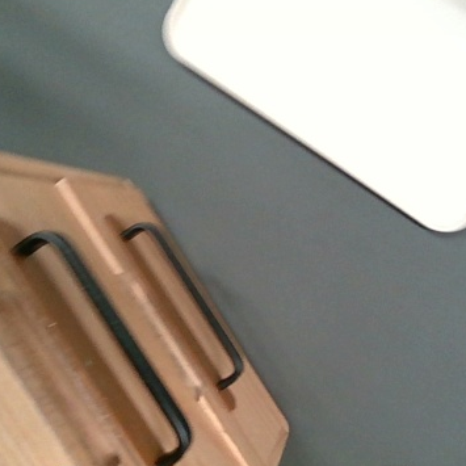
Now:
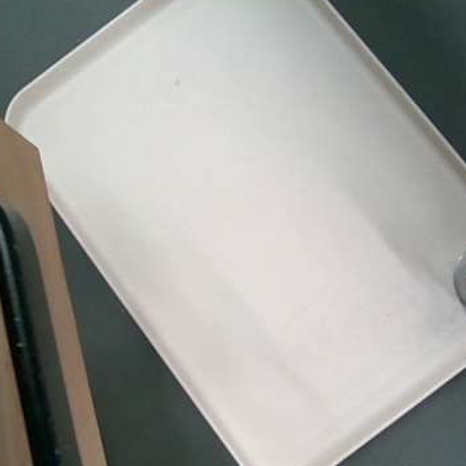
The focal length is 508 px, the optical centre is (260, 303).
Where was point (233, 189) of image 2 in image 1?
[348, 27]
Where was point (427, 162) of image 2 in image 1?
out of view
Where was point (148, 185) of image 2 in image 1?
[283, 50]
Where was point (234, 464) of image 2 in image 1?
[412, 230]
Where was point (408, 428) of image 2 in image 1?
out of view
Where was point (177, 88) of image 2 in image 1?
out of view
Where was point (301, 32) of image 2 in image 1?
out of view
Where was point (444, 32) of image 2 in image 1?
out of view
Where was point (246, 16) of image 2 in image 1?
out of view
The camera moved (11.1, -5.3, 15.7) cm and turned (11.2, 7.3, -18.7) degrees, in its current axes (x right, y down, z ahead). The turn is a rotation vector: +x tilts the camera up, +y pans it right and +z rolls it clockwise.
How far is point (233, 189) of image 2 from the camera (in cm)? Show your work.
Match in image 1: (348, 27)
Lens distortion: small
Without the rotation = (348, 27) rotated by (-11.2, -7.3, 18.7) degrees = (340, 175)
Parallax in x = 340 - 233 = 107 px
Pixels from centre = 340 - 260 = 80 px
Depth = (focal length · move right - pixels from centre · move ahead) / parallax = (508 · 11.1 - 80 · 15.7) / 107 = (5638.8 - 1256) / 107 = 4382.8 / 107 = 41.0 cm
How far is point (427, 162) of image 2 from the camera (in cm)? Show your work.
Match in image 1: out of view, so can't triangulate
Depth ≈ 39.1 cm
